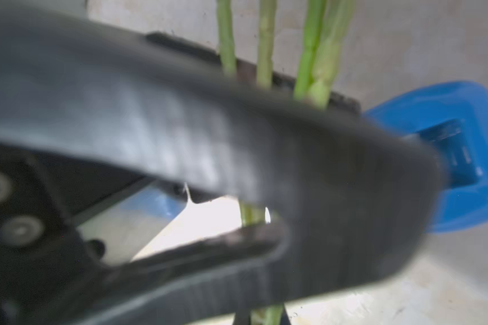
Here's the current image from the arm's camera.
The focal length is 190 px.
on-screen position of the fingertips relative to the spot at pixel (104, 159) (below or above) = Below.
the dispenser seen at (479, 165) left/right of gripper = Right.
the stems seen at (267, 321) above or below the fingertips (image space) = Below.
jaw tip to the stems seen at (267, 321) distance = 3 cm.
